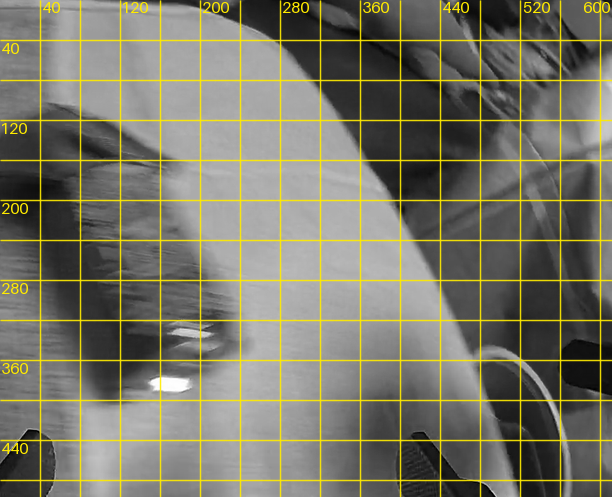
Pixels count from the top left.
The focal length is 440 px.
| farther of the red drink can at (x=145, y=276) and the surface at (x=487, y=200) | surface at (x=487, y=200) |
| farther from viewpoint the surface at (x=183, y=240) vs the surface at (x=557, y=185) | surface at (x=557, y=185) |
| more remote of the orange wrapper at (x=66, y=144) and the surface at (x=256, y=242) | surface at (x=256, y=242) |
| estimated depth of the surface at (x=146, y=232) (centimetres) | 16.0 |
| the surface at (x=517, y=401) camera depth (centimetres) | 47.8 |
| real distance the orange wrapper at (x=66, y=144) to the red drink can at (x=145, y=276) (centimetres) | 7.1 |
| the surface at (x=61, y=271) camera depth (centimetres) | 18.3 |
